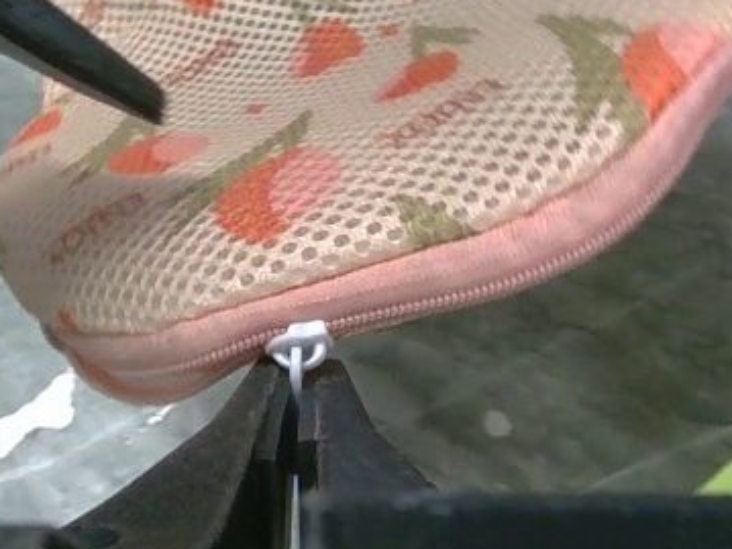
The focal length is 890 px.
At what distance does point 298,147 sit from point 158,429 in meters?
0.154

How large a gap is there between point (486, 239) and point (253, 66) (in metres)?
0.071

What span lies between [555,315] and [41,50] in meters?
0.171

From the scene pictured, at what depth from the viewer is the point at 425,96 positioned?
0.154 metres

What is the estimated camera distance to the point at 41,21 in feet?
0.397

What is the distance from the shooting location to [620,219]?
136 millimetres

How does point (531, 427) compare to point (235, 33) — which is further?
point (531, 427)

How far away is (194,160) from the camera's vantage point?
0.159m

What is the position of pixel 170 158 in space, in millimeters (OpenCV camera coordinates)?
(-36, -21, 162)

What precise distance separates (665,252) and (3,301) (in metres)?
0.219

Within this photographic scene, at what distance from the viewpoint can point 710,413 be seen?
23.8 centimetres

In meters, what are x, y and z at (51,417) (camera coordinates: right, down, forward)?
(-0.104, 0.047, 0.289)

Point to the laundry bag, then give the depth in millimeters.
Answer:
(376, 47), 172 millimeters

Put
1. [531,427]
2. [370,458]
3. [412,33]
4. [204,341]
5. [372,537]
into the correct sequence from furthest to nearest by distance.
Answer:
1. [531,427]
2. [412,33]
3. [204,341]
4. [370,458]
5. [372,537]

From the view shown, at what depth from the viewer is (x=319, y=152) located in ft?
0.495

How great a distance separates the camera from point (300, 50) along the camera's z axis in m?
0.176

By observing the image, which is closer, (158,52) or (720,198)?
(158,52)

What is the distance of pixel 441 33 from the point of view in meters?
0.167
